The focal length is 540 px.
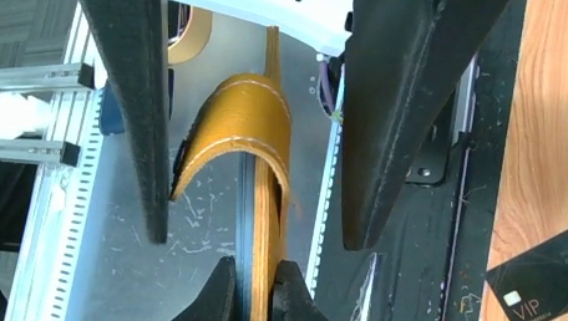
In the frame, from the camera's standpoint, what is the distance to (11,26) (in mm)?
2510

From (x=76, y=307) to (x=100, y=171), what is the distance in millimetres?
176

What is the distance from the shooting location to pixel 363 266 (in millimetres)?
477

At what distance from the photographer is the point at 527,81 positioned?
448 mm

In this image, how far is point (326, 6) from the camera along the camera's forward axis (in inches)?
14.36

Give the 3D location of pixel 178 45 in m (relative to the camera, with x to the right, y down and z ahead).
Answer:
(-0.121, -0.132, 0.630)

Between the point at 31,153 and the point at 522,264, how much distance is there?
0.637 meters

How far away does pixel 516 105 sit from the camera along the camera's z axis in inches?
17.62

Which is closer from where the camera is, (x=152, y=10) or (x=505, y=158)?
(x=152, y=10)

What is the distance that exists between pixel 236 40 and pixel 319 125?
159mm

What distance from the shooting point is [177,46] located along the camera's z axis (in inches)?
24.82

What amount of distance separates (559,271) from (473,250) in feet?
0.219

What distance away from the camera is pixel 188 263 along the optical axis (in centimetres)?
57.9

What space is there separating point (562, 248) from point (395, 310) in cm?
14.2

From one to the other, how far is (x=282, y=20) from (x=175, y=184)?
0.871 feet

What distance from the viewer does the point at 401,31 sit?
12.4 cm

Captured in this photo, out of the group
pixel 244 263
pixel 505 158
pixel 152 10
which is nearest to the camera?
pixel 152 10

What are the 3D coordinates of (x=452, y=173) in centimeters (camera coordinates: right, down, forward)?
(14.6, 1.2, 46.2)

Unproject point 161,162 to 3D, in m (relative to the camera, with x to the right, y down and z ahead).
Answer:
(-0.027, 0.001, 0.117)

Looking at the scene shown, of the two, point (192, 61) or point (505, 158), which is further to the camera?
point (192, 61)

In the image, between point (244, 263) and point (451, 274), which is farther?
point (451, 274)

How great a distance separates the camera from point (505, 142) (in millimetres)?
453

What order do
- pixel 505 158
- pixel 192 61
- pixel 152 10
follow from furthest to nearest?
pixel 192 61 → pixel 505 158 → pixel 152 10
